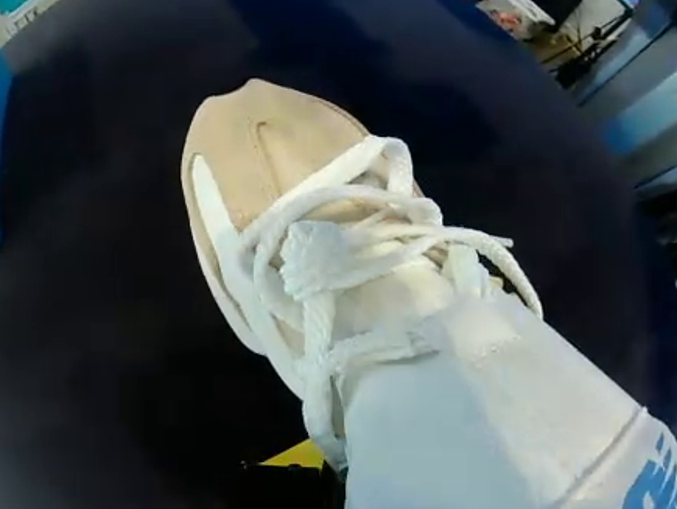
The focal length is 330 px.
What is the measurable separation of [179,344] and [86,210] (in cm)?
14.2

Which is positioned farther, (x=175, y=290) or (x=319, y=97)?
(x=319, y=97)

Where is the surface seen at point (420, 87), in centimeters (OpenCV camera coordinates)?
(7.2, -15.8, 27.3)

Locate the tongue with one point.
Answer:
(489, 458)

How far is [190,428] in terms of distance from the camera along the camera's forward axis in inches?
6.85

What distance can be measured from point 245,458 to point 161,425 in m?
0.06

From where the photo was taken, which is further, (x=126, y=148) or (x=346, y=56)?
(x=346, y=56)

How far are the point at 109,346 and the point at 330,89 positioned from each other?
263 millimetres

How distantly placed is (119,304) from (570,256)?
36.5 centimetres

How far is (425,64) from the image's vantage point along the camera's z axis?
0.937ft

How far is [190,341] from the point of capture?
0.626 feet

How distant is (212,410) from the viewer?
18.0 cm

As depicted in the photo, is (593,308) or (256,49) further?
(256,49)

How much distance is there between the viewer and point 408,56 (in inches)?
11.27

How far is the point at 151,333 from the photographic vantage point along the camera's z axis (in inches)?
7.44

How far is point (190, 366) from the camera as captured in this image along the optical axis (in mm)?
186

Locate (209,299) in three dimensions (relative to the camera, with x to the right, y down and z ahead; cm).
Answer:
(-8.4, 2.7, 20.0)

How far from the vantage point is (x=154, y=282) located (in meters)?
0.20
